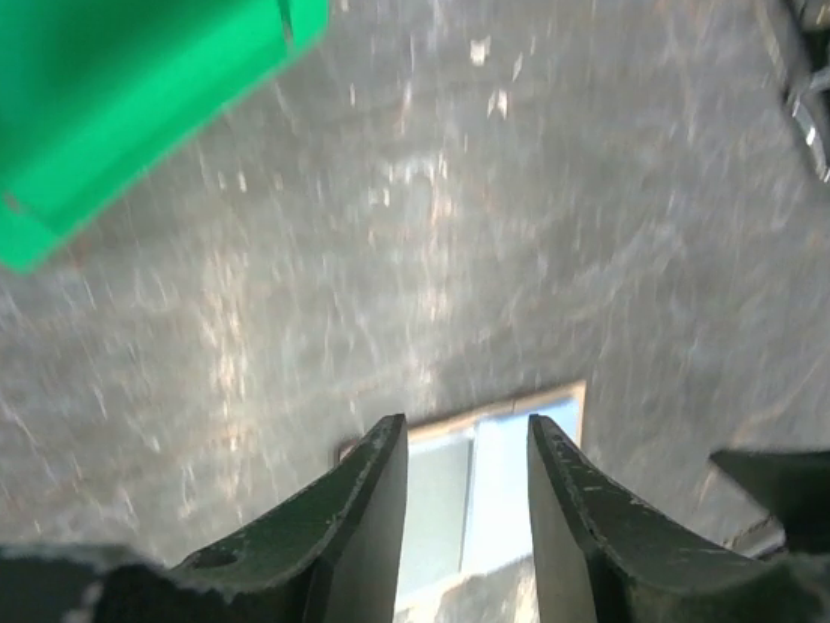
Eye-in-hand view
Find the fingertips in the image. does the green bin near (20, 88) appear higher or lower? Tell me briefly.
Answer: The green bin near (20, 88) is higher in the image.
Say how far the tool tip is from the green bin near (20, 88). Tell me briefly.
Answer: Looks like 16.6 centimeters.
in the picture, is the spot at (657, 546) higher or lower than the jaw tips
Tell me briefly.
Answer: The spot at (657, 546) is lower in the picture.
